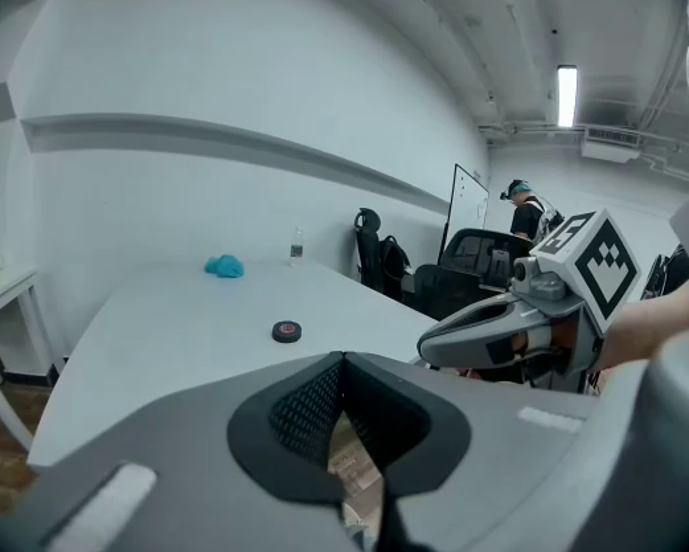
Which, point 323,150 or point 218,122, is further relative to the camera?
point 323,150

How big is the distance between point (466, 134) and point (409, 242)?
78.71 inches

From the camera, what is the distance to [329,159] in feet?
4.222

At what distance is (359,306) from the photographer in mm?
713

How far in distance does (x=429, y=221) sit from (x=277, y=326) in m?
2.382

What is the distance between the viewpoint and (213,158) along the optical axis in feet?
2.876

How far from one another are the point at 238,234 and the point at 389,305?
0.953 m

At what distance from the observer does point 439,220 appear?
2525 millimetres

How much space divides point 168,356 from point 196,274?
529mm

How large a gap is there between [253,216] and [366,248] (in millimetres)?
806

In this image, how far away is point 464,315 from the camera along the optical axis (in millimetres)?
173

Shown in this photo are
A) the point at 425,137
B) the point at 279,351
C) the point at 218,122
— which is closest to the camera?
the point at 279,351

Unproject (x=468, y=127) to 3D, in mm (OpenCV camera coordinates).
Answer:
(1922, -2223, 2302)

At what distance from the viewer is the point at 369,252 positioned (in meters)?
1.395

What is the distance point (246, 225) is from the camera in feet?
3.670

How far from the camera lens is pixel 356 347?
49.1cm

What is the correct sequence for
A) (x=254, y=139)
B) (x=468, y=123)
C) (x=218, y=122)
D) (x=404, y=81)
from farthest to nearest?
1. (x=468, y=123)
2. (x=404, y=81)
3. (x=254, y=139)
4. (x=218, y=122)

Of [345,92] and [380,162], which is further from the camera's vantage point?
[380,162]

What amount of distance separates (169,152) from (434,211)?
266.7 cm

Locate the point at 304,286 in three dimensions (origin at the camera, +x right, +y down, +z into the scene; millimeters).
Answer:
(-164, 45, 819)

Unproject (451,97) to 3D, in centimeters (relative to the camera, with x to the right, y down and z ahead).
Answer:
(143.4, -231.4, 186.5)

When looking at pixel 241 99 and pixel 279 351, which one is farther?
pixel 241 99

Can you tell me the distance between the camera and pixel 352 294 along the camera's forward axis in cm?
81.4
